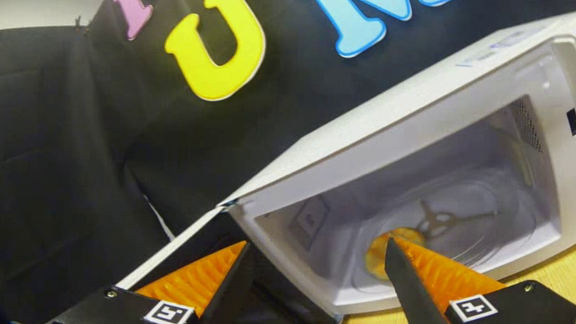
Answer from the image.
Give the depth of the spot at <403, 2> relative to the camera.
382 mm
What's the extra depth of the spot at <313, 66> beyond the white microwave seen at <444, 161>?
110 mm
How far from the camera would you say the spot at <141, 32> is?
702 mm
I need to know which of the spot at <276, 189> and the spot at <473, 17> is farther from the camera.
the spot at <473, 17>
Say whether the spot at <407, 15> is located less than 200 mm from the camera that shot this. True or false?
false
